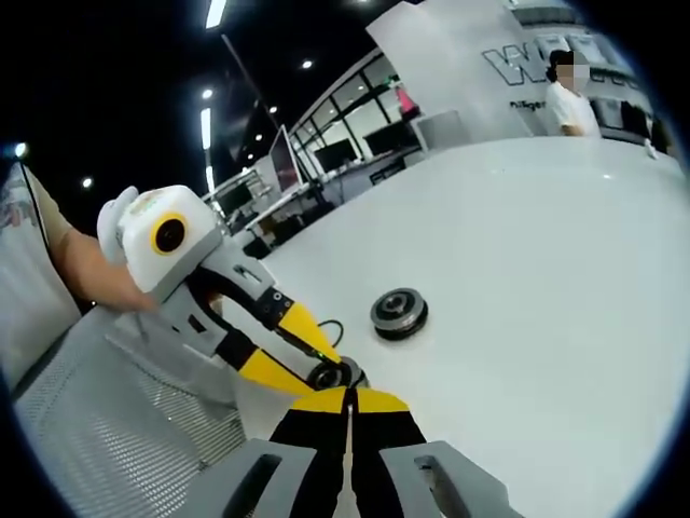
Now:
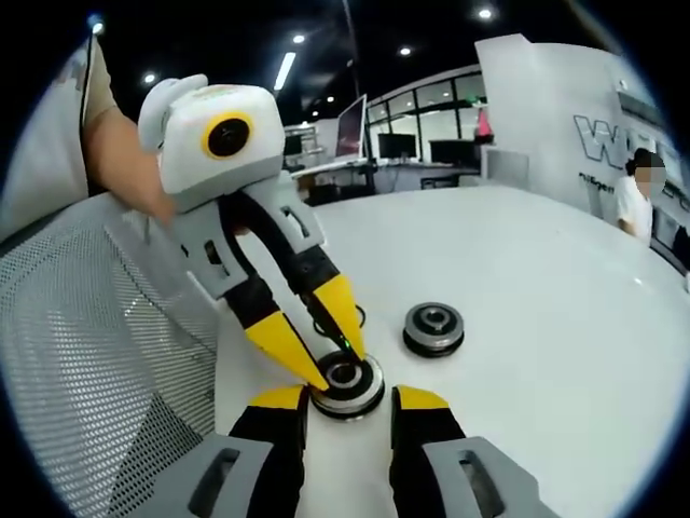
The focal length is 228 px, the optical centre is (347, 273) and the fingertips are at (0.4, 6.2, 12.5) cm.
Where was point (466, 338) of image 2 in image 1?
[430, 308]
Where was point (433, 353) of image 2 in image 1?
[405, 333]
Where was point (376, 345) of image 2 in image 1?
[353, 345]
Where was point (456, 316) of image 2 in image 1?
[413, 294]
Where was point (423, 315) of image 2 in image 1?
[383, 306]
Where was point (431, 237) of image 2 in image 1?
[382, 232]
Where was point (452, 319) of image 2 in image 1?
[409, 299]
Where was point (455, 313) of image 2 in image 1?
[411, 291]
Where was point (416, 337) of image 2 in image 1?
[383, 326]
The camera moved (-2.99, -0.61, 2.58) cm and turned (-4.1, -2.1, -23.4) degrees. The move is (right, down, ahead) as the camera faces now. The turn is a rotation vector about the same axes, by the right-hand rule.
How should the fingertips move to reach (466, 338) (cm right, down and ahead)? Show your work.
In image 1: (430, 308)
Lens distortion: too large to triangulate
Depth ~ 15.0 cm
Right of the camera ~ 8.9 cm
Down from the camera ~ 4.9 cm
Offset = (right, down, depth) - fingertips = (8.9, 4.9, 15.0) - (0.4, 6.2, 12.5) = (8.5, -1.3, 2.5) cm
Between the fingers? no
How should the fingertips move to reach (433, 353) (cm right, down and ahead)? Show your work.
In image 1: (405, 333)
Lens distortion: too large to triangulate
Depth ~ 13.5 cm
Right of the camera ~ 5.6 cm
Down from the camera ~ 5.2 cm
Offset = (right, down, depth) - fingertips = (5.6, 5.2, 13.5) - (0.4, 6.2, 12.5) = (5.2, -1.0, 1.0) cm
Between the fingers? no
